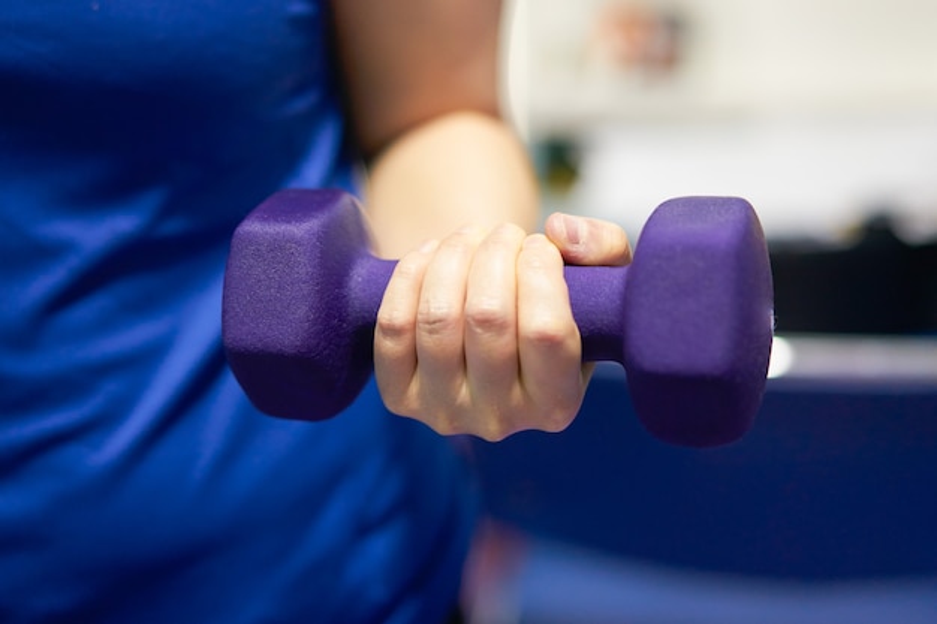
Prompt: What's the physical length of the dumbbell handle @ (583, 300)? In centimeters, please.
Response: Probably 9.8 cm.

